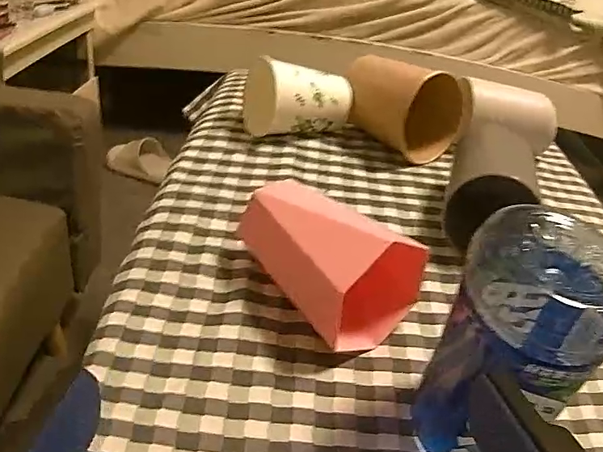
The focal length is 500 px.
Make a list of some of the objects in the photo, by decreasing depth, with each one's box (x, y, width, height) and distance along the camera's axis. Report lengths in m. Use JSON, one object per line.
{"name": "slipper", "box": [106, 137, 65, 47], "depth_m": 1.320}
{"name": "brown cardboard tube", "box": [346, 54, 118, 109], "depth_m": 0.446}
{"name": "white paper cup", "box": [242, 57, 110, 80], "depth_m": 0.394}

